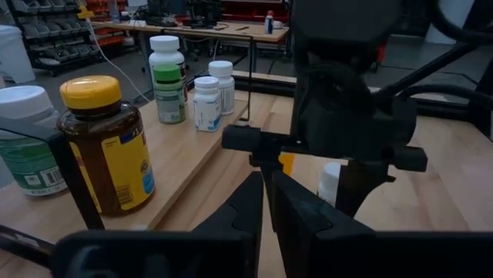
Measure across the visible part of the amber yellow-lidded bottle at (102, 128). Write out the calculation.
Actual size: about 14.1 cm
Opposite edges: (78, 78), (140, 206)
Apparent size = sqrt((140 - 78)^2 + (206 - 78)^2) = 142 px
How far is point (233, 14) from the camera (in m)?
2.910
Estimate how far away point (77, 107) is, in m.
0.210
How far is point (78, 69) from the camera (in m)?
3.410
